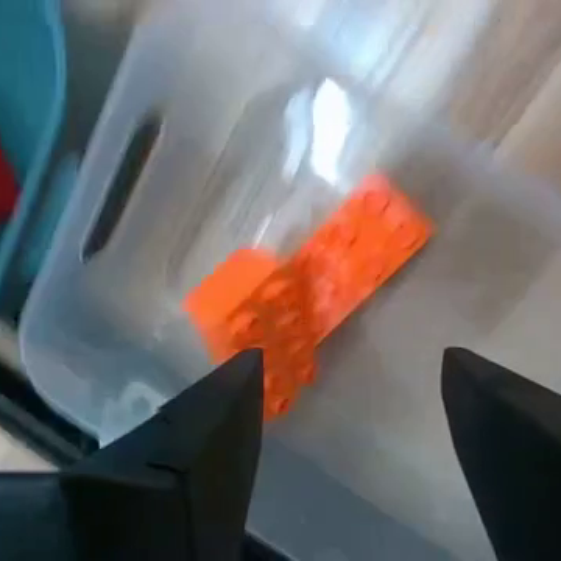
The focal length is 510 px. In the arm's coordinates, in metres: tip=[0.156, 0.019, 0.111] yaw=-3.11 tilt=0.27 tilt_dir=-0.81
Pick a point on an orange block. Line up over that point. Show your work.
Orange block: at (309, 292)
Where the gripper would land: (377, 292)
Gap right in the picture ≈ -0.022 m
Gap up in the picture ≈ 0.006 m
Picture right, in the arm's axes = (cos(yaw), sin(yaw)) = (cos(-3.11), sin(-3.11)) = (-1.000, -0.032)
Picture up, in the arm's axes = (-sin(yaw), cos(yaw)) = (0.032, -1.000)
Move = gap right × picture right + gap up × picture up = -0.022 × (-1.000, -0.032) + 0.006 × (0.032, -1.000) = (0.022, -0.005) m
New position = tip + move = (0.156, 0.019) + (0.022, -0.005) = (0.178, 0.014) m
Length of the move = √(0.022² + (-0.005)²) = 0.023 m
Lined up before the move (within 0.02 m)? 0.023 ≥ 0.02, so no
